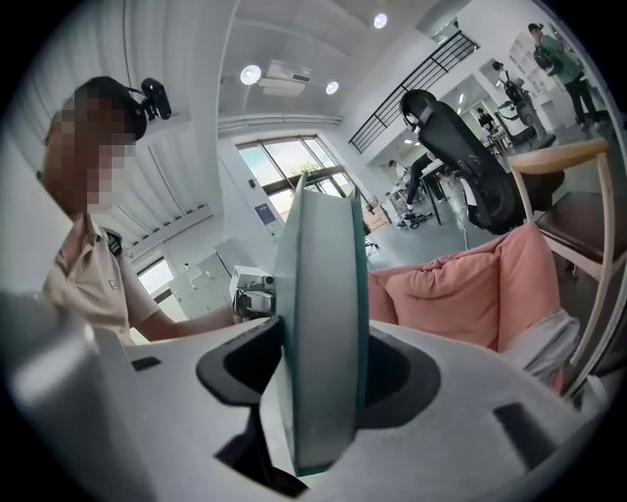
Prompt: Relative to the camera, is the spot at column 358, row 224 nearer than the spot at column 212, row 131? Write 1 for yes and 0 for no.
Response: 1

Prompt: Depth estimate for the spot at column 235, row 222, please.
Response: 2.79 m

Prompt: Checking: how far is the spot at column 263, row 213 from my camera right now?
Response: 3.13 m

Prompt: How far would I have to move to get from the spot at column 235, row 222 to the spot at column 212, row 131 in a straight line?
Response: 1.89 m

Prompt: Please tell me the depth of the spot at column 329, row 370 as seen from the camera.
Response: 0.06 m

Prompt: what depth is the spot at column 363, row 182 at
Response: 4.99 m

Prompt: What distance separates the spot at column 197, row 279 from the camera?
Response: 1.87 m

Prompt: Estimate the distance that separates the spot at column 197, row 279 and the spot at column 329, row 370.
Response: 2.60 m

